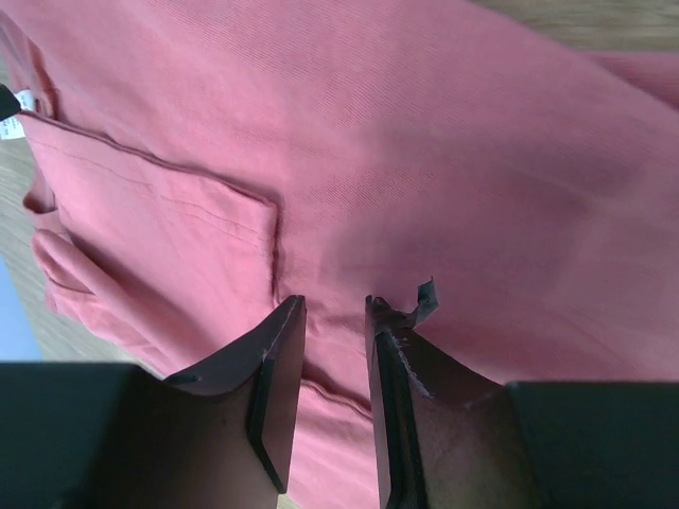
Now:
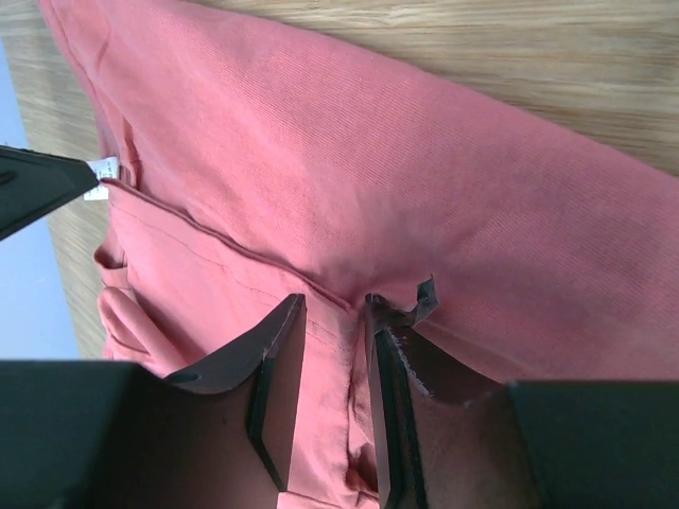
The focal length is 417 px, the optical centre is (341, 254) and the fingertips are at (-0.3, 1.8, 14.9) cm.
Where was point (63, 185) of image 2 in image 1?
out of view
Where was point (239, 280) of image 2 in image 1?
[166, 196]
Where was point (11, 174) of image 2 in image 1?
out of view
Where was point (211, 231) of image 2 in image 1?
[132, 150]
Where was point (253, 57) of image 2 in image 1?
out of view
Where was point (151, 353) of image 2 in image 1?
[95, 293]
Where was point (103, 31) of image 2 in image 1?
out of view
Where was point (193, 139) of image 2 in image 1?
[102, 53]
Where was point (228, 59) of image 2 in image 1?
out of view
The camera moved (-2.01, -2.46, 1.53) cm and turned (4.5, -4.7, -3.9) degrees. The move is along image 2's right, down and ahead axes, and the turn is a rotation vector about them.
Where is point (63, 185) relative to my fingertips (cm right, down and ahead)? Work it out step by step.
In image 1: out of view, so can't triangulate
Estimated depth ≈ 21.7 cm
Right of the camera ≈ -14.7 cm
Down from the camera ≈ -3.6 cm
Offset = (right, down, depth) - fingertips = (-14.7, -3.6, 21.7) - (-0.3, 1.8, 14.9) = (-14.4, -5.4, 6.8) cm
Would the fingertips close on that exact spot? no
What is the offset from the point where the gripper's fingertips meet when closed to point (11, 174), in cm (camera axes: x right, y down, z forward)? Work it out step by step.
In image 1: out of view, so can't triangulate
Estimated depth ≈ 20.3 cm
Right of the camera ≈ -16.3 cm
Down from the camera ≈ -3.9 cm
Offset = (right, down, depth) - fingertips = (-16.3, -3.9, 20.3) - (-0.3, 1.8, 14.9) = (-16.0, -5.7, 5.4) cm
Would the fingertips close on that exact spot? no
